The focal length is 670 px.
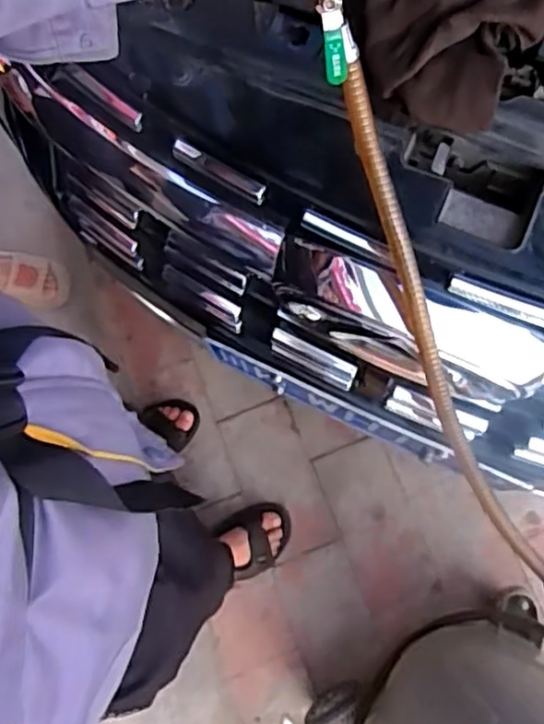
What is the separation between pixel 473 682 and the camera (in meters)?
1.194

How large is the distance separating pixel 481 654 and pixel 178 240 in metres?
0.897

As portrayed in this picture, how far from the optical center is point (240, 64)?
0.604 metres

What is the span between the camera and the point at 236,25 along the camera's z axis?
2.109ft

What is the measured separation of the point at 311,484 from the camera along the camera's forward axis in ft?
4.719

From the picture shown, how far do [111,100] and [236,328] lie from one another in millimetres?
309

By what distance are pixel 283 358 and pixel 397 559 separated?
2.376ft

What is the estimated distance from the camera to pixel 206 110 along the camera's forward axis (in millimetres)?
614

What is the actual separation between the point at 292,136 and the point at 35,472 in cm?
39.2

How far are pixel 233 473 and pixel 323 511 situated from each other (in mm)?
196

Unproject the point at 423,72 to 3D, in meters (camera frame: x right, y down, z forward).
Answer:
(0.134, -0.258, 0.552)

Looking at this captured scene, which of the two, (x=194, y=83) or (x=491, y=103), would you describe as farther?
(x=194, y=83)

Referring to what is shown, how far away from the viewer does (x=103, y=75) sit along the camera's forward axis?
2.046 feet

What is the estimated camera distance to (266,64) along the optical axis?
604 mm

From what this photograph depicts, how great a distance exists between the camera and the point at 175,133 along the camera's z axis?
632mm

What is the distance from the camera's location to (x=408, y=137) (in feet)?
1.914

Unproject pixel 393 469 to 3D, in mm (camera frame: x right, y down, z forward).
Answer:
(246, 199, 1421)

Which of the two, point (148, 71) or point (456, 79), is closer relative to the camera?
point (456, 79)

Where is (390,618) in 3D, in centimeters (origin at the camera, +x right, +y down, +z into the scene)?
(22.5, 46.5, 138.2)

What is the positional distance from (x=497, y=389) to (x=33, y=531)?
464mm
